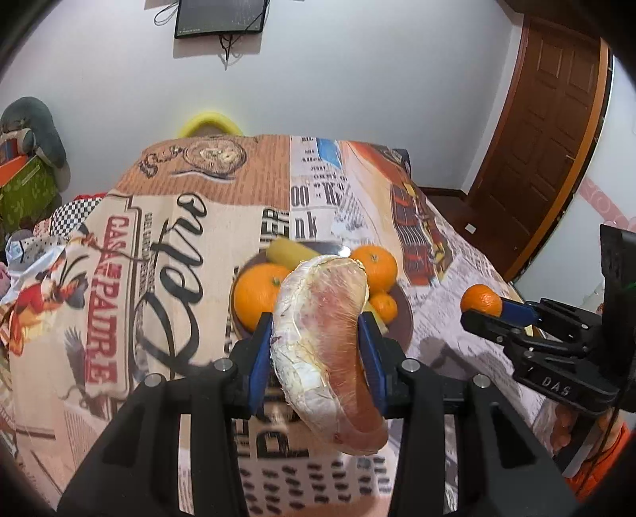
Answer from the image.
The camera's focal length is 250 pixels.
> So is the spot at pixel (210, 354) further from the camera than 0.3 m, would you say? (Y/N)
N
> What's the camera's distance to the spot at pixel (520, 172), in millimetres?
The depth is 1343 mm.
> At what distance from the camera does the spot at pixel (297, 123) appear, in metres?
That's 1.159 m.
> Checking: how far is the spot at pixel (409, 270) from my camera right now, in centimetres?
Approximately 32.5 cm.
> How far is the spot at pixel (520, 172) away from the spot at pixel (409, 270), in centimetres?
Best guess: 189.0 cm.
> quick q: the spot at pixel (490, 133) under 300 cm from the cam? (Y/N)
Y
